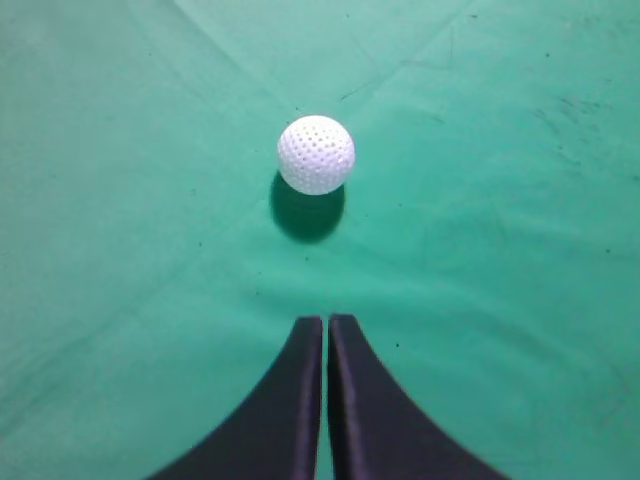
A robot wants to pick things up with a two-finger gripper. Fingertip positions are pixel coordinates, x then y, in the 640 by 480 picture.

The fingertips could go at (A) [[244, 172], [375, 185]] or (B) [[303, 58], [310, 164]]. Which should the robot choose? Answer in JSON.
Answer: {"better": "A", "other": "finger_hits_object"}

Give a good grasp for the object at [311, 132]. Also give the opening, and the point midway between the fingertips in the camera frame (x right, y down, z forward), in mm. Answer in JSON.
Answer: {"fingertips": [[256, 150], [365, 184]], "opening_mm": 61, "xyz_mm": [-5, -29, 260]}

